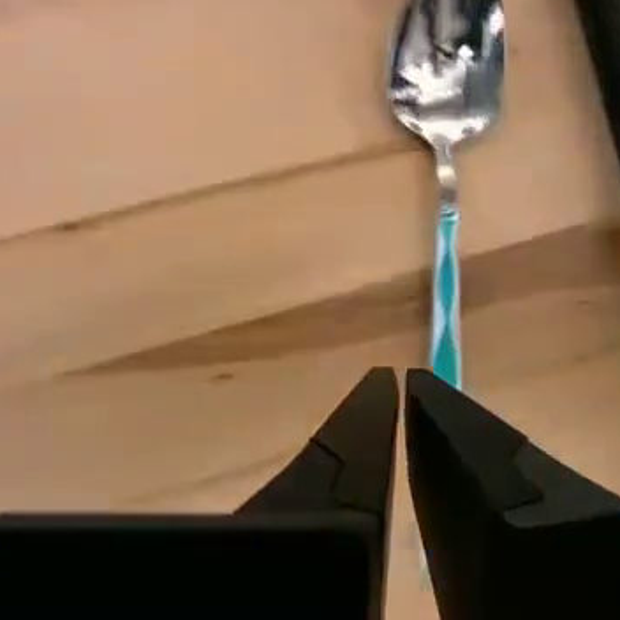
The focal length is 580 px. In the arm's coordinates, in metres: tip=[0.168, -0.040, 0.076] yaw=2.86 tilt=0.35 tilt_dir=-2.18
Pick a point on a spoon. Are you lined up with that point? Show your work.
Spoon: pixel (446, 55)
Going straight down, the gripper lands at: (357, 349)
Offset right in the image ≈ 0.029 m
Offset up in the image ≈ 0.100 m
Image right, in the arm's axes = (cos(yaw), sin(yaw)) = (cos(2.86), sin(2.86)) = (-0.961, 0.278)
Image up, in the arm's axes = (-sin(yaw), cos(yaw)) = (-0.278, -0.961)
Move = offset right * image right + offset up * image up = 0.029 * (-0.961, 0.278) + 0.100 * (-0.278, -0.961) = (-0.056, -0.088) m
New position = tip + move = (0.168, -0.040) + (-0.056, -0.088) = (0.112, -0.128) m
Distance to move = sqrt((-0.056)^2 + (-0.088)^2) = 0.104 m
Lined up (within 0.02 m)? 0.104 >= 0.02, so no
